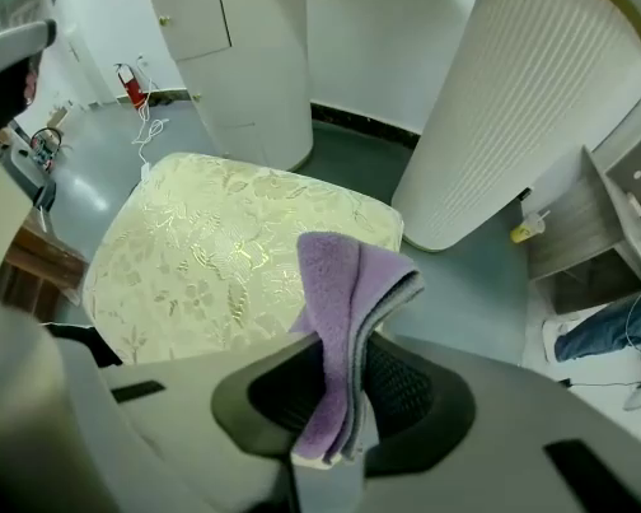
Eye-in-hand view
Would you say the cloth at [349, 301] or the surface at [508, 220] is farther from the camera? the surface at [508, 220]
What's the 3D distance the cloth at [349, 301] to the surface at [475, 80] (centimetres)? roughly 37.1 centimetres
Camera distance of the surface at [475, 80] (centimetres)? roughly 16.6 centimetres
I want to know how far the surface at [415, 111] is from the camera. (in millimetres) roughly 592 millimetres
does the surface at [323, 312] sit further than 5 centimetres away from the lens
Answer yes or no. yes
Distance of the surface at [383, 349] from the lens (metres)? roughly 0.084 metres
